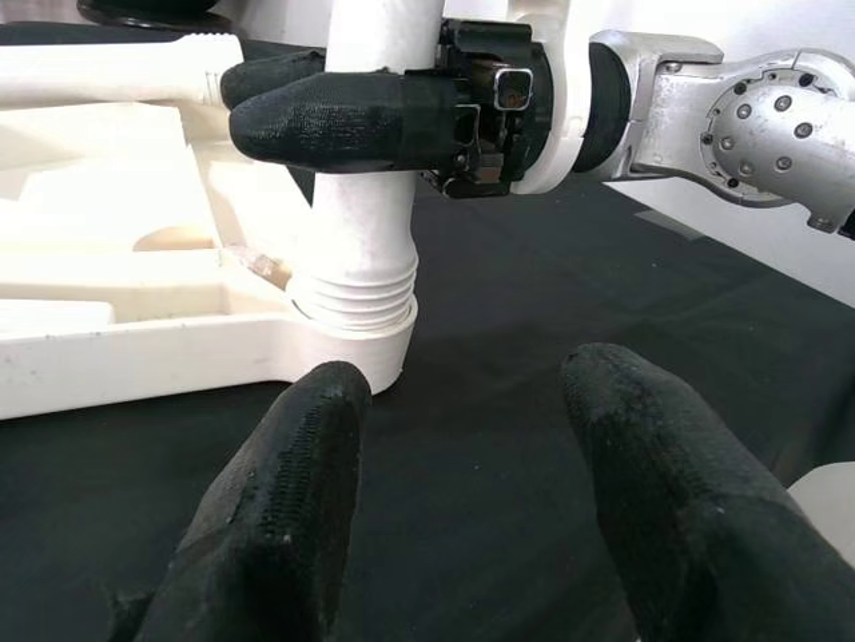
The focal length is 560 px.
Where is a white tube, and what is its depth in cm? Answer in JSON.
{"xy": [182, 70], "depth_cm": 37.3}
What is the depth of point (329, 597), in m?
0.071
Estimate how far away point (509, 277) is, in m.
0.396
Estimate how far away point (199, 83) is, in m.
0.377
